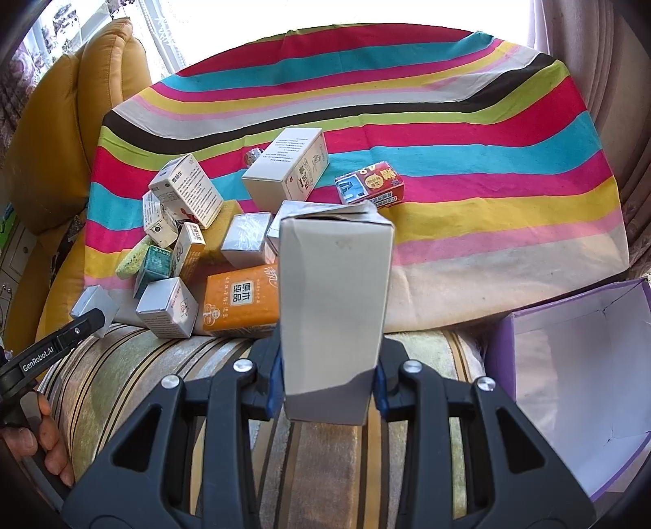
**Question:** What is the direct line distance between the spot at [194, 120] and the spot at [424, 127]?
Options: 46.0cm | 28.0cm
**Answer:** 46.0cm

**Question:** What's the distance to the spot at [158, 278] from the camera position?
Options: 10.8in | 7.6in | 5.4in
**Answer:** 7.6in

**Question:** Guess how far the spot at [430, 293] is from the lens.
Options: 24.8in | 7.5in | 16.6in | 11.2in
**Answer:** 7.5in

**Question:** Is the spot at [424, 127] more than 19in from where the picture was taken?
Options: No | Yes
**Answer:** No

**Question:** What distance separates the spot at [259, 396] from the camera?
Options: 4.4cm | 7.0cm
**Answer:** 7.0cm

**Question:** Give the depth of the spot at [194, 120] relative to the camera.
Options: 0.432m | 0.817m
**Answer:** 0.432m

